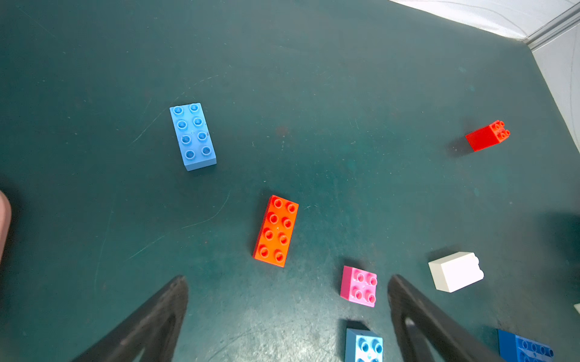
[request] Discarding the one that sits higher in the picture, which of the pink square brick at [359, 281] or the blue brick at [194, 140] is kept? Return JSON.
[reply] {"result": "the pink square brick"}
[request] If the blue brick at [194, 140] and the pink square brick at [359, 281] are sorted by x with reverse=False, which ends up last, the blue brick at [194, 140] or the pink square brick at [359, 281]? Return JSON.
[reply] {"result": "the pink square brick"}
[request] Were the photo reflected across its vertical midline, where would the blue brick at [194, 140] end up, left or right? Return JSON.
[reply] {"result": "right"}
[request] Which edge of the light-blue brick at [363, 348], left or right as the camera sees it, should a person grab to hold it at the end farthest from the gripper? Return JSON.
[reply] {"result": "right"}
